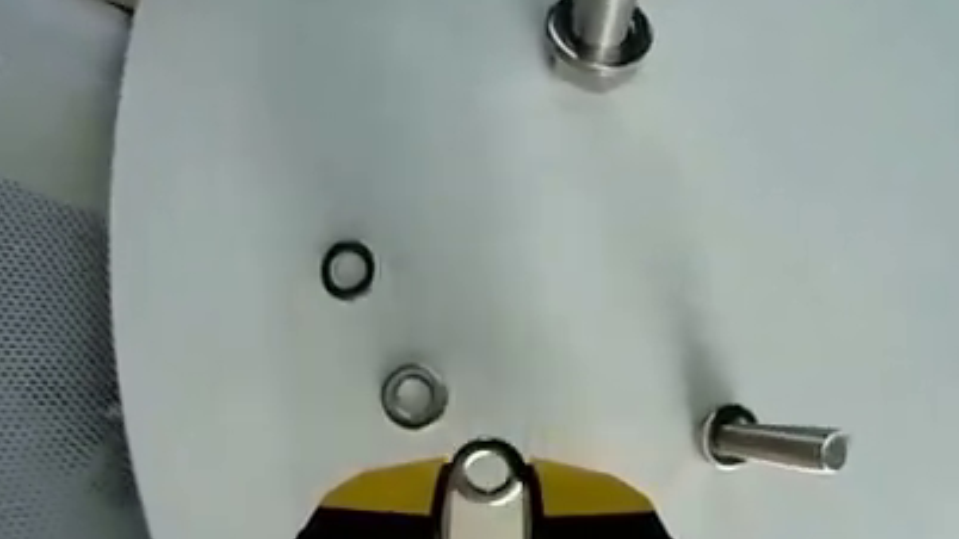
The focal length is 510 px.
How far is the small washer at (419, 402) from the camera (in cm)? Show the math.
Actual size ≈ 1.8 cm
Endpoints: (391, 374), (435, 418)
Apparent size = √((435 − 391)² + (418 − 374)²) = 62 px
Distance from the camera = focal length × actual size / apparent size = 510 × 1.8 / 62 = 14.8 cm
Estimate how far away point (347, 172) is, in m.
0.167
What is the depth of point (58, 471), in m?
0.141
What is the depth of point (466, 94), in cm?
17.2
